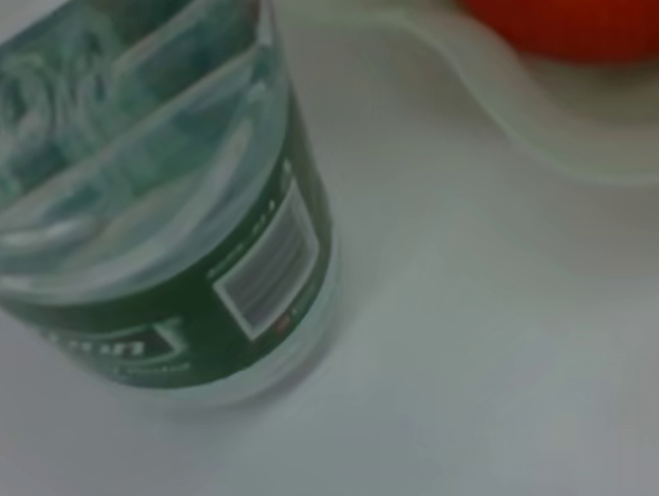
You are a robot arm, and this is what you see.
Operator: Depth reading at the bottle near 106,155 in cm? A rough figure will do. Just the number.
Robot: 13
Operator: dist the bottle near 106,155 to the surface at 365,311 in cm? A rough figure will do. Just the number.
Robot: 11
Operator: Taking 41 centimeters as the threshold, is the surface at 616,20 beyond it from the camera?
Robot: no
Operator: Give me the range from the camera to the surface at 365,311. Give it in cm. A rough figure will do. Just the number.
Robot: 23
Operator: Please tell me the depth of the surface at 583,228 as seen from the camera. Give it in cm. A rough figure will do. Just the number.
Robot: 23
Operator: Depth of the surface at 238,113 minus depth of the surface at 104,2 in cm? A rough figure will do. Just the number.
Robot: 2
